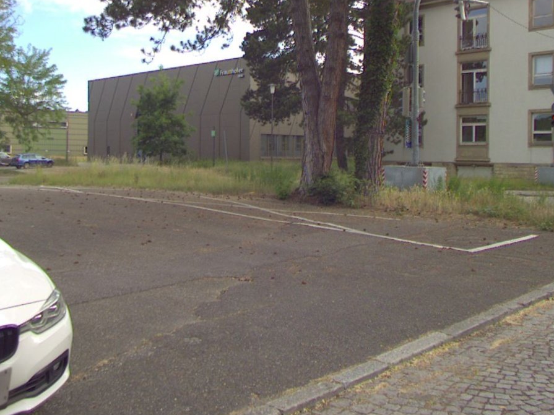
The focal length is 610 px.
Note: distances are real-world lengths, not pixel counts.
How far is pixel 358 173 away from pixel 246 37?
33015 millimetres

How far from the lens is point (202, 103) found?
5968cm

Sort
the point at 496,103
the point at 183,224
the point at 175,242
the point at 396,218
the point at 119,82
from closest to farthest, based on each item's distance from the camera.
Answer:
the point at 175,242
the point at 183,224
the point at 396,218
the point at 496,103
the point at 119,82

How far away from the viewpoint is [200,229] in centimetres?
1062

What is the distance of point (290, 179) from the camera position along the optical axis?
62.1ft

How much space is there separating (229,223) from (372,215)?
3.58 m

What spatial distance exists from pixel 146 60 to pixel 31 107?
2923 centimetres

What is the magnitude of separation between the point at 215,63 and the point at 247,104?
17309 mm

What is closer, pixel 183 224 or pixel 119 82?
pixel 183 224

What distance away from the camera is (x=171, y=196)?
1659 centimetres

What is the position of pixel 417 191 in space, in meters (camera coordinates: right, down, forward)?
(3.73, -0.45, 17.38)

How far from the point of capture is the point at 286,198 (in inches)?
658

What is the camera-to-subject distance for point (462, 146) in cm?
4335

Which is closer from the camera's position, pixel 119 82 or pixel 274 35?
pixel 274 35

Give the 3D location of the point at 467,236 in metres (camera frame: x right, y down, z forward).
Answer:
(3.23, 0.46, 11.35)

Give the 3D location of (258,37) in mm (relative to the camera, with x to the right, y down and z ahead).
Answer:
(-1410, -12512, 46480)

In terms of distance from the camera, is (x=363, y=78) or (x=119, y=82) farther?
(x=119, y=82)

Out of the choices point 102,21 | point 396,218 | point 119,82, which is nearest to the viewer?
point 396,218

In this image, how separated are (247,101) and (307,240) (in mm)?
33960

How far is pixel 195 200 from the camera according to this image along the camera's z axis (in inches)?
614

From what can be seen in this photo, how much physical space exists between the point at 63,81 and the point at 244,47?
498 inches

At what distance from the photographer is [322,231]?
11152 mm

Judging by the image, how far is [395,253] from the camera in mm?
9246
